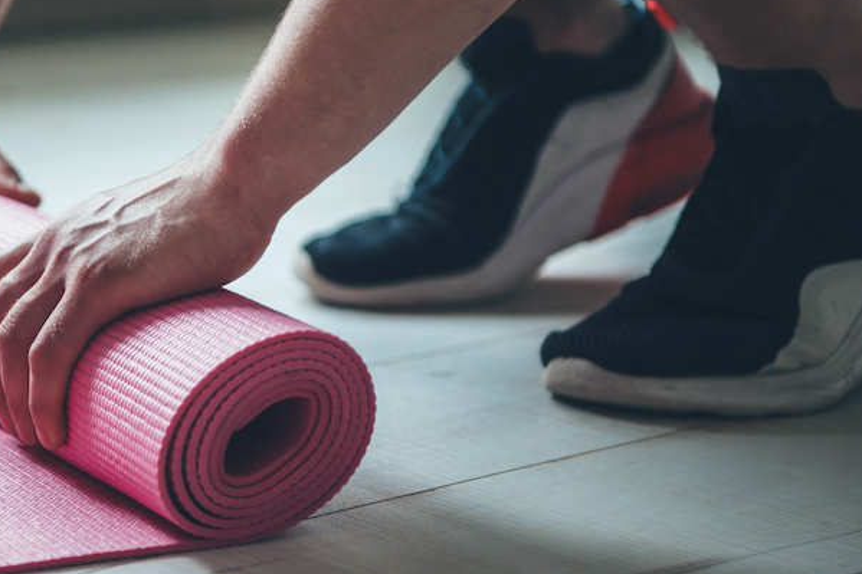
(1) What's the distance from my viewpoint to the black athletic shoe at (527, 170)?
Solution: approx. 124.9 centimeters
